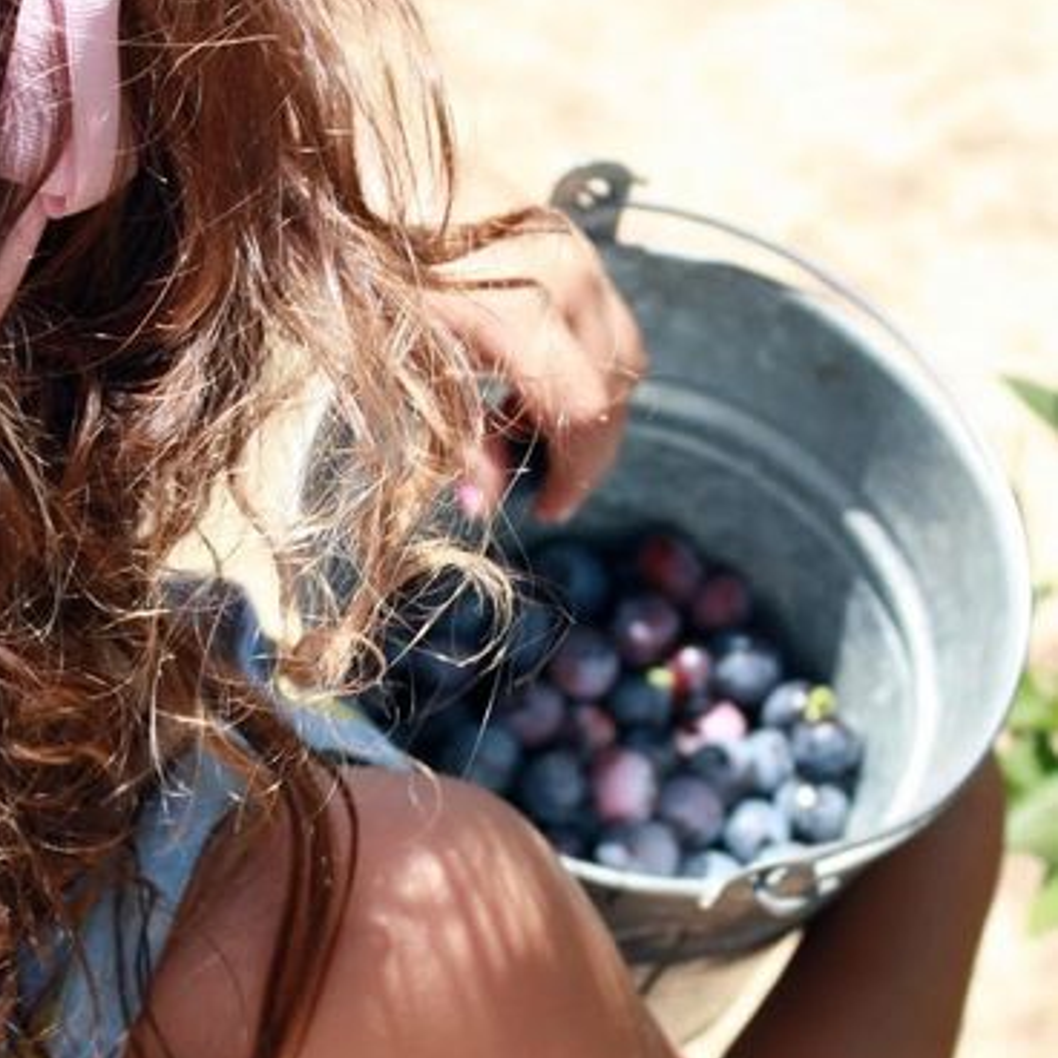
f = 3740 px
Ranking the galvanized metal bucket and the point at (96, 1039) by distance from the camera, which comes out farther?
The galvanized metal bucket
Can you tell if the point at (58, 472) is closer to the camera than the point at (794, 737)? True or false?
True
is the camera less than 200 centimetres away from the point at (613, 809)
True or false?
True
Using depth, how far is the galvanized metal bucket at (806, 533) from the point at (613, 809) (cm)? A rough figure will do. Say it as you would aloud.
Nine centimetres
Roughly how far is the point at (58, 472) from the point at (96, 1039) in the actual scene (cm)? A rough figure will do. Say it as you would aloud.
Twelve centimetres
